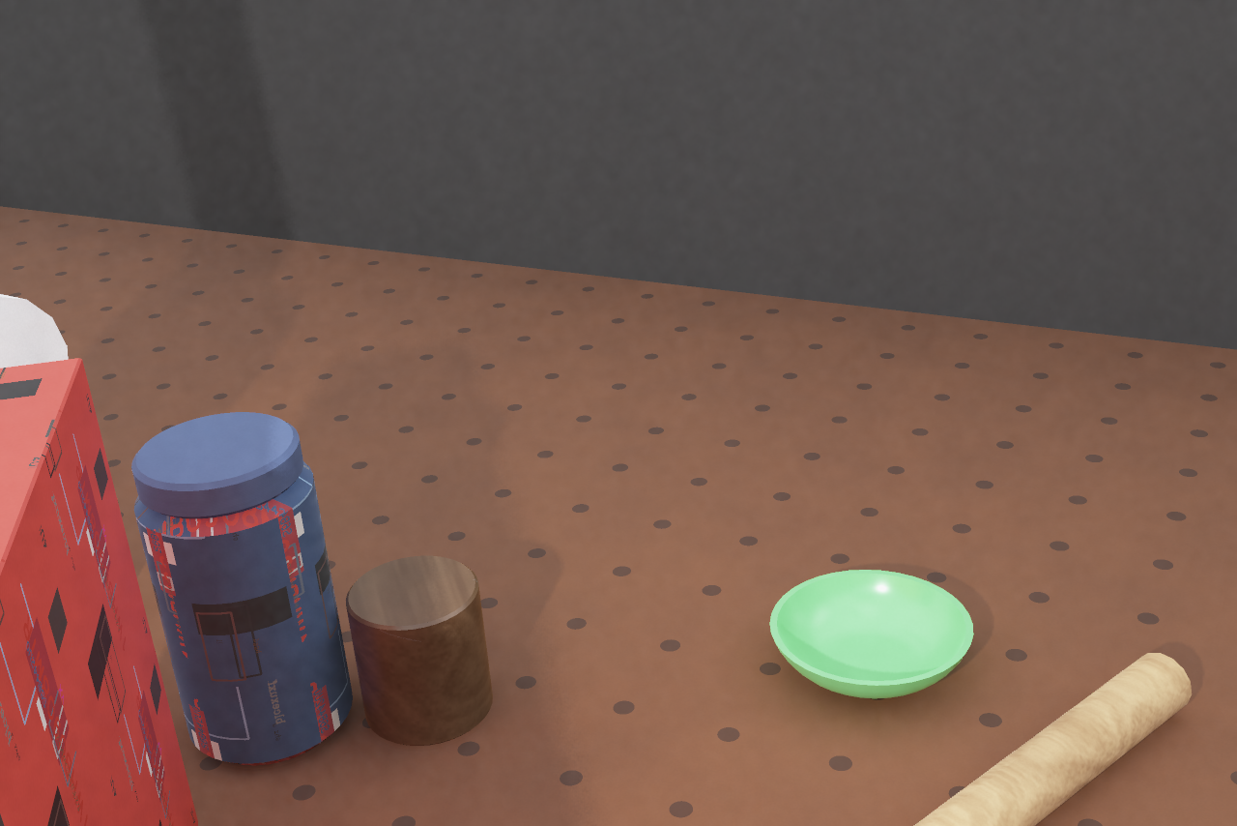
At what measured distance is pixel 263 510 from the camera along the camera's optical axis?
0.542m

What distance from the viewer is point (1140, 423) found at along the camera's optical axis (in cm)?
80.8

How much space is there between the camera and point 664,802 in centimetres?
55.3

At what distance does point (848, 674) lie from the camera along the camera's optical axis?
611mm

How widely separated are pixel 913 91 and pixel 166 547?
0.573 meters

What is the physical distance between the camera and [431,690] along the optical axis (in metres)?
0.580

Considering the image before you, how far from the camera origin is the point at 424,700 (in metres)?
0.582

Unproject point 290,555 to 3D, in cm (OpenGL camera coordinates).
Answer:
(-12.7, -5.5, -55.3)

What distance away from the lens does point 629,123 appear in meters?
1.007

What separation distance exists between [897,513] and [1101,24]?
0.330 m

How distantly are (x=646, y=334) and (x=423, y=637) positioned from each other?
43.4 centimetres

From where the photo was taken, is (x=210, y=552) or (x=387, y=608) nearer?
(x=210, y=552)

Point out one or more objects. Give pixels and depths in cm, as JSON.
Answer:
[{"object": "bowl", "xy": [871, 633], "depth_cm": 63.7}]

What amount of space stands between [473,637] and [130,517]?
0.288m

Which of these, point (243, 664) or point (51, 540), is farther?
point (243, 664)

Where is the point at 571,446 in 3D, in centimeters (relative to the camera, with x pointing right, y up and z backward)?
(-2.7, -1.9, -82.7)

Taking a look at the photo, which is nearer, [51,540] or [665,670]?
[51,540]

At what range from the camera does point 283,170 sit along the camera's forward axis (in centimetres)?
116.7
